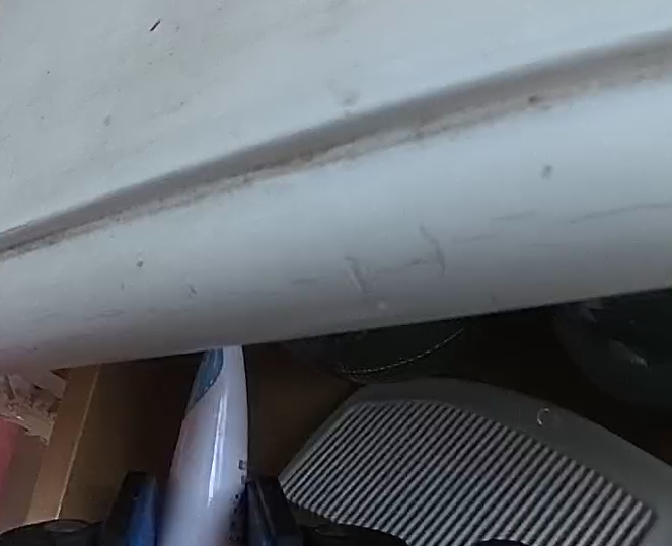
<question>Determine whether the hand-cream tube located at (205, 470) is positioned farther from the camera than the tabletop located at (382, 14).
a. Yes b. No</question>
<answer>a. Yes</answer>
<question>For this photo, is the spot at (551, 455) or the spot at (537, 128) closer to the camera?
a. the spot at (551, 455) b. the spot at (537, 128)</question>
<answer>b. the spot at (537, 128)</answer>
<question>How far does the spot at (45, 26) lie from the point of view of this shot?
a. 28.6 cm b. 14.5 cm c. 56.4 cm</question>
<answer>b. 14.5 cm</answer>
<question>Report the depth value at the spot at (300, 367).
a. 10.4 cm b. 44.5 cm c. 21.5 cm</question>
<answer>c. 21.5 cm</answer>
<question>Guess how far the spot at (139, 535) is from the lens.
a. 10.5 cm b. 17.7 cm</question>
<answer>a. 10.5 cm</answer>
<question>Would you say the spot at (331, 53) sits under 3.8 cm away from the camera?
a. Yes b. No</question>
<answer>b. No</answer>
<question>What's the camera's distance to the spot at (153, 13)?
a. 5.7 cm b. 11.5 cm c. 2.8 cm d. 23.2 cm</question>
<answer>b. 11.5 cm</answer>
